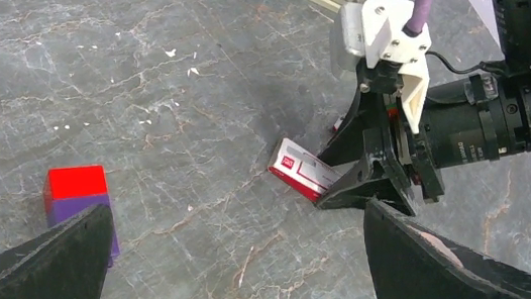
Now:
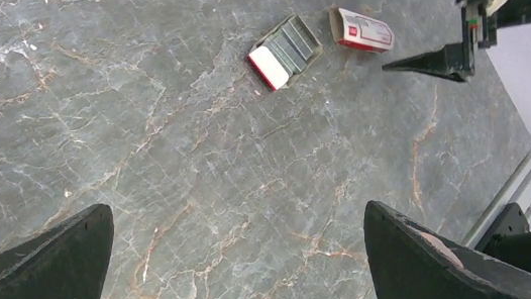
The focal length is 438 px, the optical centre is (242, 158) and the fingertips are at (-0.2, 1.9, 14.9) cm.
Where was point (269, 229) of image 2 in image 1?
[344, 268]
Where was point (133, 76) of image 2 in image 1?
[244, 131]
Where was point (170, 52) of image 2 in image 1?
[272, 117]
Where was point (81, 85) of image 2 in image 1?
[206, 133]
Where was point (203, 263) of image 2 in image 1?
[287, 282]
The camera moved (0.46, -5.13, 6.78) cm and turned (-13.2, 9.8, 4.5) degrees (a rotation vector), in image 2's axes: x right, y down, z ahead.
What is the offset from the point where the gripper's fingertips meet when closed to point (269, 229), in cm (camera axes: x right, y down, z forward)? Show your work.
In image 1: (344, 268)
Lens distortion: small
With the camera's turn undone = (344, 268) rotated by (13.2, -9.8, -4.5) degrees = (269, 158)
Parallax in y = 158 - 229 = -71 px
Pixels from centre = 158 - 158 = 0 px
Depth = (focal length × move down - pixels from centre × move ahead) / parallax = (438 × (-5.13) - 0 × 6.78) / (-71) = (-2246.94 - 0) / (-71) = -2246.94 / (-71) = 31.6 cm
Right of the camera = (x - centre x) × depth / focal length = (269 - 242) × 31.6 / 438 = 1.9 cm
Down from the camera = (y - centre y) × depth / focal length = (229 - 158) × 31.6 / 438 = 5.1 cm
Offset = (right, down, depth) - fingertips = (1.9, 5.1, 31.6) - (-0.2, 1.9, 14.9) = (2.1, 3.2, 16.7) cm
Between the fingers? no
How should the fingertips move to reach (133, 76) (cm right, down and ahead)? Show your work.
In image 1: (244, 131)
Lens distortion: small
With the camera's turn undone = (244, 131) rotated by (13.2, -9.8, -4.5) degrees = (160, 28)
Parallax in y = 28 - 76 = -48 px
Pixels from centre = 28 - 158 = -130 px
Depth = (focal length × move down - pixels from centre × move ahead) / parallax = (438 × (-5.13) - (-130) × 6.78) / (-48) = (-2246.94 - (-881.4)) / (-48) = -1365.54 / (-48) = 28.4 cm
Right of the camera = (x - centre x) × depth / focal length = (133 - 242) × 28.4 / 438 = -7.1 cm
Down from the camera = (y - centre y) × depth / focal length = (76 - 158) × 28.4 / 438 = -5.3 cm
Offset = (right, down, depth) - fingertips = (-7.1, -5.3, 28.4) - (-0.2, 1.9, 14.9) = (-6.9, -7.2, 13.5) cm
Between the fingers? no
